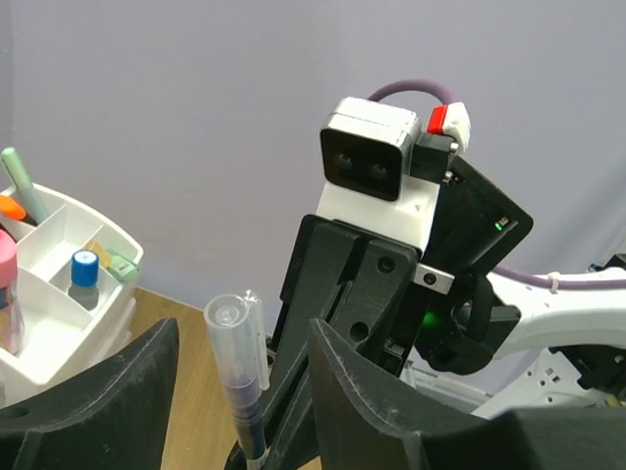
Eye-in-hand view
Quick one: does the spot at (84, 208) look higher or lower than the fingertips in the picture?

In the picture, the spot at (84, 208) appears higher than the fingertips.

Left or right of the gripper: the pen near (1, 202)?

The answer is left.

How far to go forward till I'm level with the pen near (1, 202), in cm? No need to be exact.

Looks like 28 cm.

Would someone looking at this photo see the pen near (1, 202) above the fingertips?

Yes.

